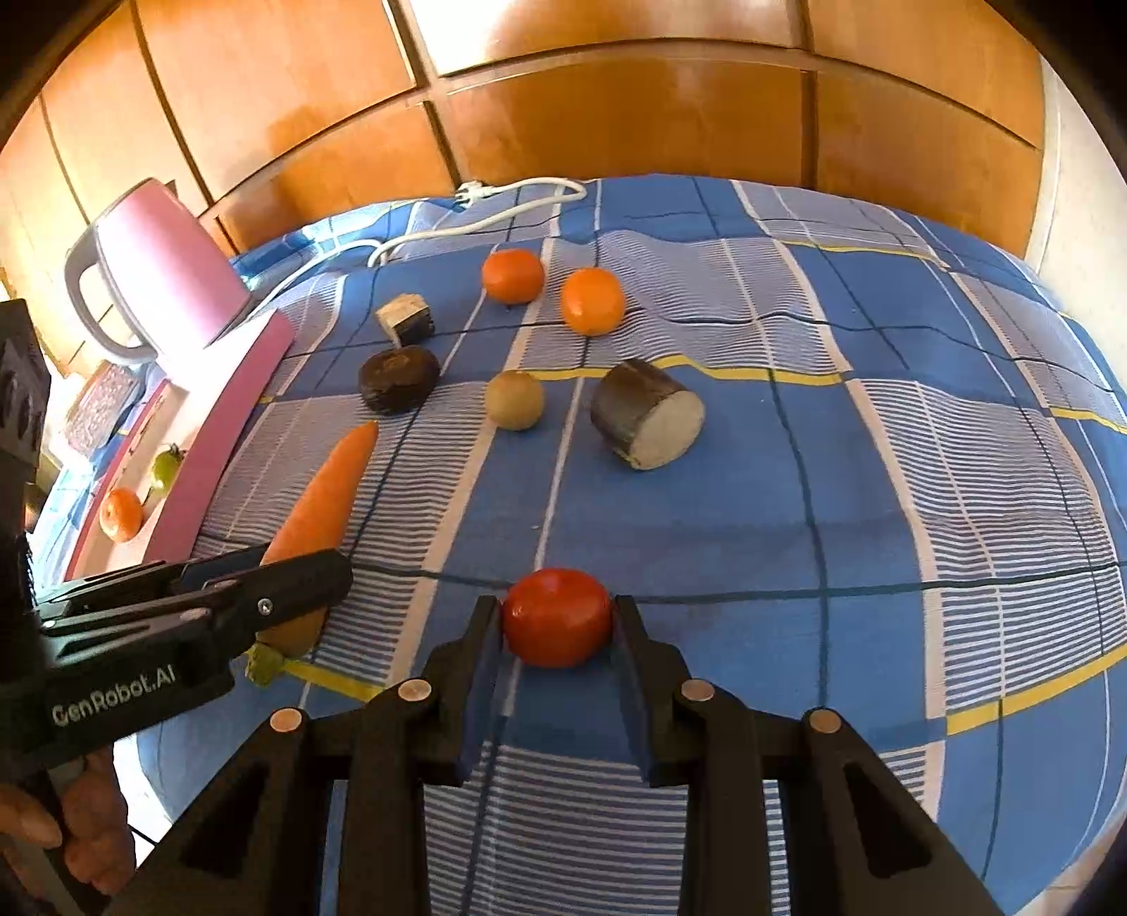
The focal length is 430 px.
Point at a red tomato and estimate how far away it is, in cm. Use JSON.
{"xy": [557, 611], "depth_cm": 11.0}
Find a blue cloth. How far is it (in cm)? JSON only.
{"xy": [889, 529], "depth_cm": 11.7}
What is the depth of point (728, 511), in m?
0.141
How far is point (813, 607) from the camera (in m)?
0.111
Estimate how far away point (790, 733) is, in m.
0.065
